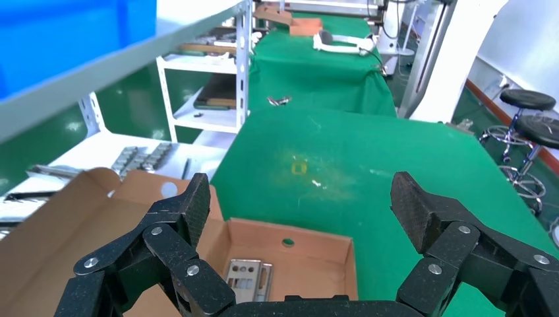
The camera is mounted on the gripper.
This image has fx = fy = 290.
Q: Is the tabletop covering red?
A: No, it's green.
Q: Distance, the point at column 248, row 280 to the surface at column 470, row 45 in m? Number only.
A: 1.680
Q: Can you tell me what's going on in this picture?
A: A black two-fingered gripper is held over an open cardboard box with metal parts inside, beside a green-covered table in a workshop-like room with shelves and stools.
Q: Tell me the distance between the camera and the surface at column 509, row 272. (in m) Number only.
A: 0.095
